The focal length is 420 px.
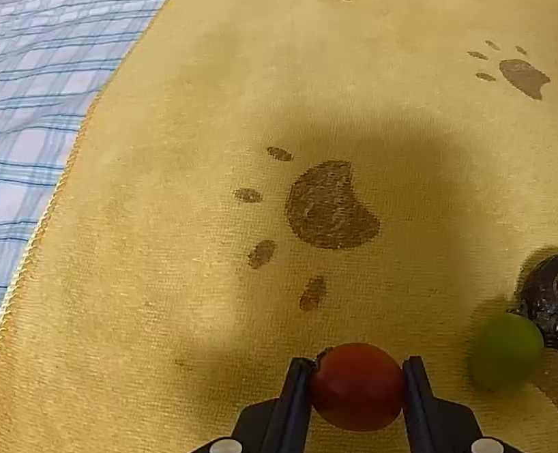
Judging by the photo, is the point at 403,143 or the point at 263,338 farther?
the point at 403,143

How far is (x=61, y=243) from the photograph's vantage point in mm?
170

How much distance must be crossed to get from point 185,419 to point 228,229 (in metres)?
0.07

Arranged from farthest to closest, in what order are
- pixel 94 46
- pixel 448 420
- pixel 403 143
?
1. pixel 94 46
2. pixel 403 143
3. pixel 448 420

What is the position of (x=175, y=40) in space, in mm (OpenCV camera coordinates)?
(-72, -122, 254)

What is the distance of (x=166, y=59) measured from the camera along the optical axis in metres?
0.24

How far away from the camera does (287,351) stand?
141 millimetres

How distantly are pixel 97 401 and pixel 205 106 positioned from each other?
0.15 metres

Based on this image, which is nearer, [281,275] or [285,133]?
[281,275]

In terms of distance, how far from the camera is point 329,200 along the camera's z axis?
174 millimetres

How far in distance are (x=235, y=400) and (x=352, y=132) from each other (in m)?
0.13

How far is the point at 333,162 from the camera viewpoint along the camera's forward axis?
18.5 cm

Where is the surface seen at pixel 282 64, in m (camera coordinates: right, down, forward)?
(-0.001, -0.092, 0.227)

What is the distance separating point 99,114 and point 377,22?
18.7cm

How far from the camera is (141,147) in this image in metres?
0.19

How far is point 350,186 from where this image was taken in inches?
6.99

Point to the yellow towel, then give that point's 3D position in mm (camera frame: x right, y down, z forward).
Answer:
(429, 84), at (82, -82, 219)

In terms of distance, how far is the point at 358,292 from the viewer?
0.499ft
